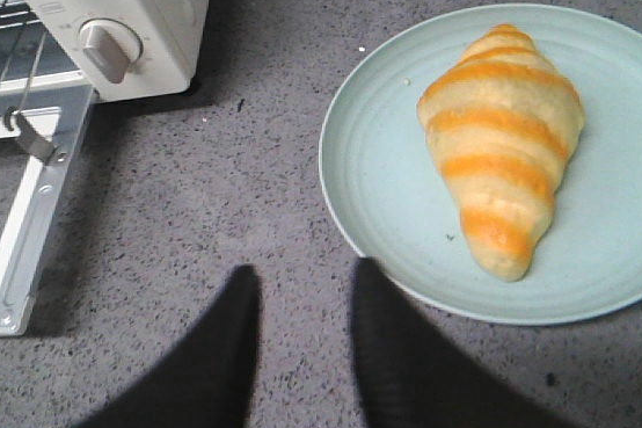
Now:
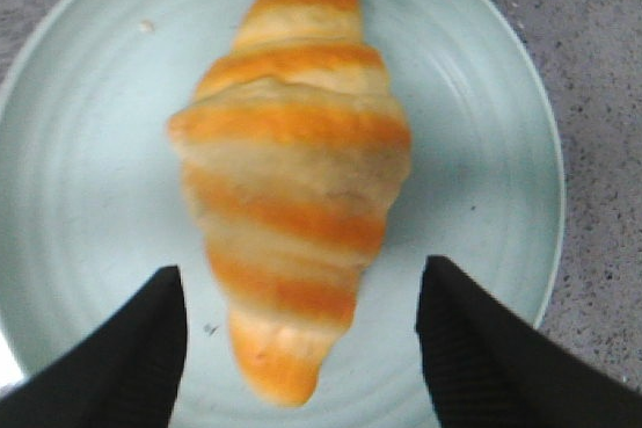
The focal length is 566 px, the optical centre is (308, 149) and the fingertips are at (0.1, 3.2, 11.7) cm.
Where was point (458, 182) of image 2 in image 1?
[639, 147]
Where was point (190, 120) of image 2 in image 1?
[428, 90]
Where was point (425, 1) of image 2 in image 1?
[585, 44]
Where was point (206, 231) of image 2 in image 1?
[441, 150]
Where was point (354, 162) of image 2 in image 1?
[529, 89]
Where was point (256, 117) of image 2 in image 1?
[464, 71]
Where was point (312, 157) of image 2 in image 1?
[499, 84]
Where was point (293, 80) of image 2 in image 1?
[487, 59]
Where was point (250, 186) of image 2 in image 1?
[463, 106]
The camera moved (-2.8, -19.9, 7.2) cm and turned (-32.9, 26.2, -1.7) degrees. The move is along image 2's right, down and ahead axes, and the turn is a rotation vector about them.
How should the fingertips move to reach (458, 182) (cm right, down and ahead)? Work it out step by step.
Same point in image 1: (639, 147)
Lens distortion: small
Corrected for the turn = (639, 147) rotated by (32.9, -26.2, 1.7) degrees = (375, -189)
Shift in y = -189 - 182 = -371 px
Pixels from centre = -189 - 149 = -338 px
Depth = (focal length × move down - pixels from centre × move ahead) / shift = (566 × (-19.9) - (-338) × 7.2) / (-371) = (-11263.4 - (-2433.6)) / (-371) = -8829.8 / (-371) = 23.8 cm
Right of the camera = (x - centre x) × depth / focal length = (458 - 308) × 23.8 / 566 = 6.3 cm
Down from the camera = (y - centre y) × depth / focal length = (182 - 149) × 23.8 / 566 = 1.4 cm
From the fingertips = (right, down, depth) - fingertips = (6.3, 1.4, 23.8) - (0.1, 3.2, 11.7) = (6.2, -1.8, 12.1) cm
If I closed now, would that point be between the fingertips? no
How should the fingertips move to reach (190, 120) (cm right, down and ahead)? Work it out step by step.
Same point in image 1: (428, 90)
Lens distortion: small
Corrected for the turn = (428, 90) rotated by (32.9, -26.2, 1.7) degrees = (161, -315)
Shift in y = -315 - 120 = -435 px
Pixels from centre = -315 - 149 = -464 px
Depth = (focal length × move down - pixels from centre × move ahead) / shift = (566 × (-19.9) - (-464) × 7.2) / (-435) = (-11263.4 - (-3340.8)) / (-435) = -7922.6 / (-435) = 18.2 cm
Right of the camera = (x - centre x) × depth / focal length = (190 - 308) × 18.2 / 566 = -3.8 cm
Down from the camera = (y - centre y) × depth / focal length = (120 - 149) × 18.2 / 566 = -0.9 cm
From the fingertips = (right, down, depth) - fingertips = (-3.8, -0.9, 18.2) - (0.1, 3.2, 11.7) = (-3.9, -4.1, 6.5) cm
If I closed now, would that point be between the fingertips? no
